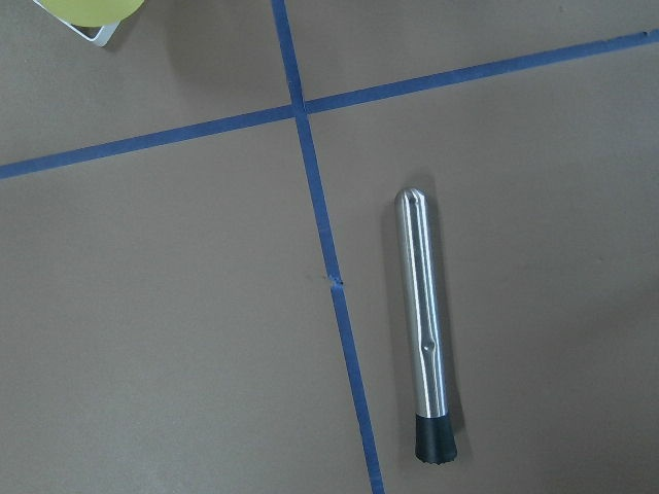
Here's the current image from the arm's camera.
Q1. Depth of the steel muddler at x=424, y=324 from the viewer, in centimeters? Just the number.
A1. 36.8

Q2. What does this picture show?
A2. It shows a polished metal muddler lying on a plain surface divided by tape, with part of a rounded object at the top left corner.

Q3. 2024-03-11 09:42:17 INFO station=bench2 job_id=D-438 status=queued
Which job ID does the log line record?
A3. The job ID recorded is D-438.

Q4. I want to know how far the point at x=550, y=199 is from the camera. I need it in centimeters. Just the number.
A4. 37.0

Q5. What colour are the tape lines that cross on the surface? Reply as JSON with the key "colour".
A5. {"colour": "blue"}

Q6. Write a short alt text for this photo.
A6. A shiny metal rod with a dark end lies on a surface marked with crossing lines.

